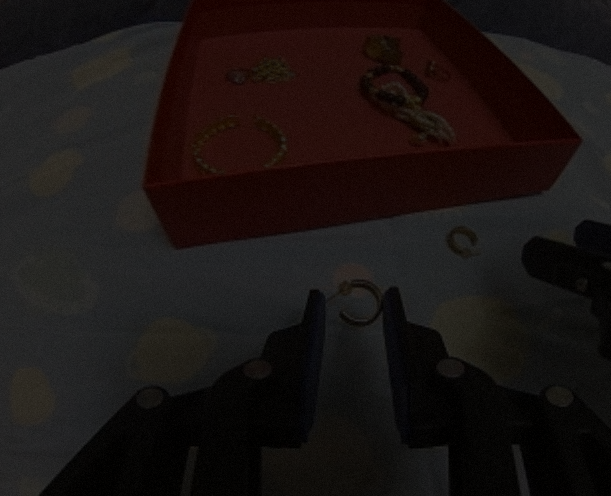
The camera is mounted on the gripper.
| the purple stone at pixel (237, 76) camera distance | 0.257 metres. |
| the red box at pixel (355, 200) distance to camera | 0.175 metres. |
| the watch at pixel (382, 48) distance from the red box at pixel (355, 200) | 0.179 metres. |
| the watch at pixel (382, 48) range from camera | 0.268 metres. |
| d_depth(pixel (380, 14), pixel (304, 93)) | 0.050 metres. |
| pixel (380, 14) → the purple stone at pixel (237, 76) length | 0.168 metres. |
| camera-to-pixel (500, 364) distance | 0.147 metres. |
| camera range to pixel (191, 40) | 0.255 metres. |
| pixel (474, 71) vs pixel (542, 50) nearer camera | Pixel (474, 71). |
